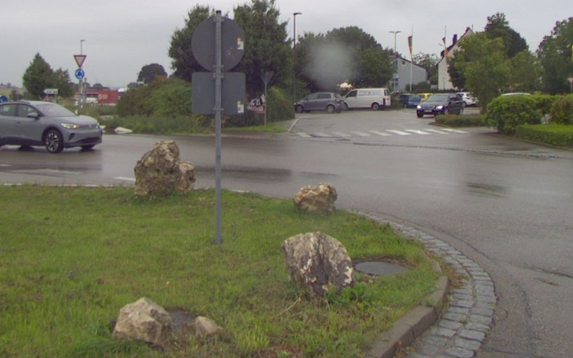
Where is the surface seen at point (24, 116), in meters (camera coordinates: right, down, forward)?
(-8.55, -1.91, 19.87)

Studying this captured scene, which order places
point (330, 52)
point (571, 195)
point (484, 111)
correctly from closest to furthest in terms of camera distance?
1. point (571, 195)
2. point (484, 111)
3. point (330, 52)

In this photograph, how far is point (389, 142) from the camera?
22.9m

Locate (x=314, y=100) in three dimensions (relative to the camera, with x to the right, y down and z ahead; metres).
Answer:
(2.07, -5.90, 49.66)

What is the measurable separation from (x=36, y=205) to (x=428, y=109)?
3170 centimetres

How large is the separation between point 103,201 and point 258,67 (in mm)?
20881

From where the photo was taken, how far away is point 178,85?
3502cm

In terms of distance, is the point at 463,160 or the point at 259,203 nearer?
the point at 259,203

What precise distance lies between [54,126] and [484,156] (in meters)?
12.5

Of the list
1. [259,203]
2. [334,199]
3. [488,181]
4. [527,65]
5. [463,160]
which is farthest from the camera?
[527,65]

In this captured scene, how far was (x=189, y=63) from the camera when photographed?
36.1 metres

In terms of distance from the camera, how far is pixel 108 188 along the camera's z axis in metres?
11.4

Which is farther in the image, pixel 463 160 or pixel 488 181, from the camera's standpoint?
pixel 463 160

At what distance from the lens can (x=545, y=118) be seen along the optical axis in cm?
2599

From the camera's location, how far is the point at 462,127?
2831 cm

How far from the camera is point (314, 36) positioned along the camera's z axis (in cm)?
5776

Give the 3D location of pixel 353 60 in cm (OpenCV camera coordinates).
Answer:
(655, -1146, 6414)

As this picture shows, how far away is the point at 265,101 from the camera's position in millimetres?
30994

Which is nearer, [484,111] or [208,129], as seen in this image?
[208,129]

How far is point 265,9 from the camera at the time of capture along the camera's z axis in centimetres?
3227

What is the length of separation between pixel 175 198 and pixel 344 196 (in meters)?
2.75

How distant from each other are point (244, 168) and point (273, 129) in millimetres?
15104

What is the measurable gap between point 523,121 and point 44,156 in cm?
1687
